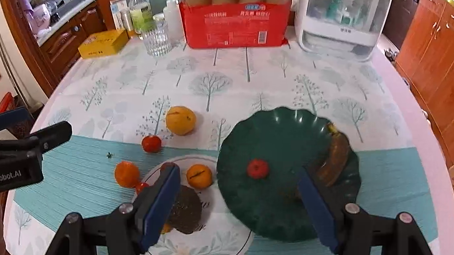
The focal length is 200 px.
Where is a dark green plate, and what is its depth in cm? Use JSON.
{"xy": [281, 138], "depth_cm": 35.7}
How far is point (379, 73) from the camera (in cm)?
50.6
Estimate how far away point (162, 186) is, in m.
0.092
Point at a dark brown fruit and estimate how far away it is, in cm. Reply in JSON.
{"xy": [187, 208], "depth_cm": 23.9}
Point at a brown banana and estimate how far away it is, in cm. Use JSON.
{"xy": [335, 157], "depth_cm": 29.6}
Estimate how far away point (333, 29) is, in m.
0.462
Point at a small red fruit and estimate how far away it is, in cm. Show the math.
Position in the image: (258, 168)
Opposite edges: (246, 169), (269, 169)
Size in the image = 269 - 246 = 23 px
Actual size ≈ 3.5 cm
Depth = focal length · actual size / size in the image = 200 · 3.5 / 23 = 30.4 cm
